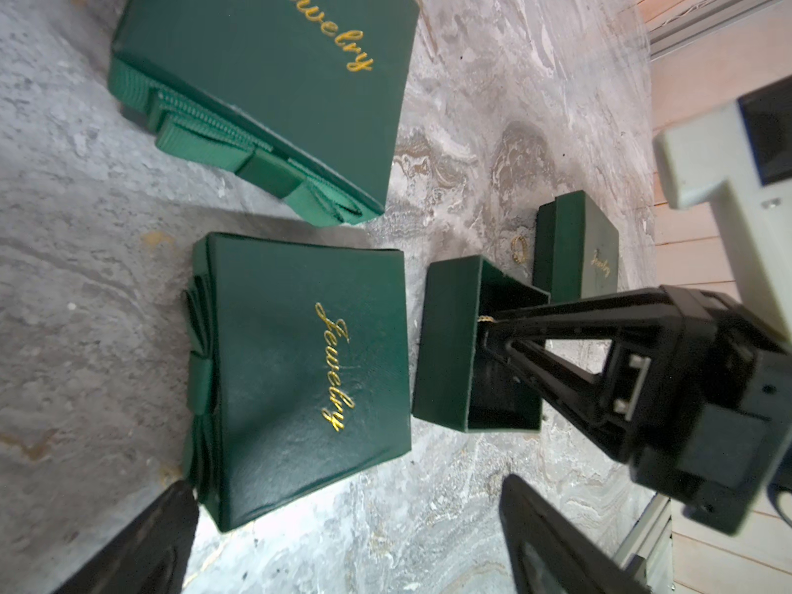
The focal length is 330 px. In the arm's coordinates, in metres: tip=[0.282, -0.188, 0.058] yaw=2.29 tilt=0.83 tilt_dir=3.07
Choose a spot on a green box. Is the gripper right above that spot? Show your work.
Green box: at (470, 289)
Where the gripper would land: (306, 467)
Error right in the image: about 0.089 m
Error up in the image: about 0.061 m
Image right, in the arm's axes = (cos(yaw), sin(yaw)) = (cos(2.29), sin(2.29)) = (-0.659, 0.752)
Image up, in the arm's axes = (-sin(yaw), cos(yaw)) = (-0.752, -0.659)
Move = error right * image right + error up * image up = 0.089 * (-0.659, 0.752) + 0.061 * (-0.752, -0.659) = (-0.105, 0.027) m
Goal = tip + move = (0.282, -0.188) + (-0.105, 0.027) = (0.177, -0.161) m
Length of the move = sqrt((-0.105)^2 + 0.027^2) = 0.108 m
Lined up (within 0.02 m)? 0.108 >= 0.02, so no
